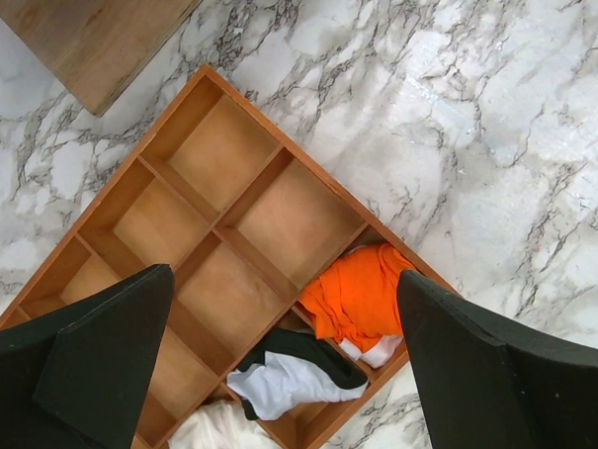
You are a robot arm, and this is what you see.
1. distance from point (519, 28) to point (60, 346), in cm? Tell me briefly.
Point (519, 28) and point (60, 346) sit about 36 cm from each other.
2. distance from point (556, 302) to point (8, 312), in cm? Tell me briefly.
Point (556, 302) and point (8, 312) sit about 45 cm from each other.
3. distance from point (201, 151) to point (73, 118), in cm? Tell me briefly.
Point (201, 151) and point (73, 118) sit about 14 cm from each other.
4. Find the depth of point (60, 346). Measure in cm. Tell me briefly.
From the viewpoint of this photo, point (60, 346) is 8 cm away.
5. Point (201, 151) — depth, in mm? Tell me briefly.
From where the picture was taken, point (201, 151) is about 341 mm away.
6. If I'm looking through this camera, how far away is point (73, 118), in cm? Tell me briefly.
Point (73, 118) sits 36 cm from the camera.
